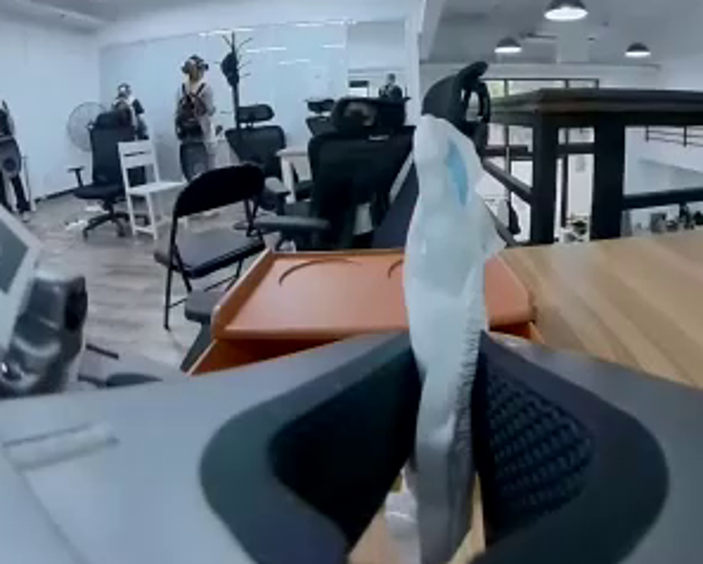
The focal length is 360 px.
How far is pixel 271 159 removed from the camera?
9.443 ft

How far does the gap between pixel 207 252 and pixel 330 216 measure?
0.599 m

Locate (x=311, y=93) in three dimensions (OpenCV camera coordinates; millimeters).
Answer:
(-692, -2636, 4746)

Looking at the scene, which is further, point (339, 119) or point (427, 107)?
point (339, 119)

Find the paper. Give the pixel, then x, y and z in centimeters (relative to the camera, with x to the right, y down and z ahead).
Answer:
[443,257], at (2.5, -0.6, 9.8)

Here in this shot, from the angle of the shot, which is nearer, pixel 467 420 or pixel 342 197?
pixel 467 420

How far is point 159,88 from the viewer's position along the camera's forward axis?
16.288 feet

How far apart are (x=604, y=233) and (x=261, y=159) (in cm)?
268.3

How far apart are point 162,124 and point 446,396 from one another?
630.6 centimetres

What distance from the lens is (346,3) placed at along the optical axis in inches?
167.36

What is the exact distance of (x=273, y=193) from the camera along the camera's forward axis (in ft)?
5.729

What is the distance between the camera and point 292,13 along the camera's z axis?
4.500m

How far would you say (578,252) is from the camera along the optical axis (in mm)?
487

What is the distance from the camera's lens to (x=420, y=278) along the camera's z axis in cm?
10.3

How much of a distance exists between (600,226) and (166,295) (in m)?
1.808

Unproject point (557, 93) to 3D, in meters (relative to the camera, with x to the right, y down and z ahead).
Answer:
(0.379, -0.338, 0.523)

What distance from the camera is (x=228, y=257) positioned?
1.653 meters

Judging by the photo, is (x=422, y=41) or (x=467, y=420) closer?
(x=467, y=420)

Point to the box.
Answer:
(327, 276)
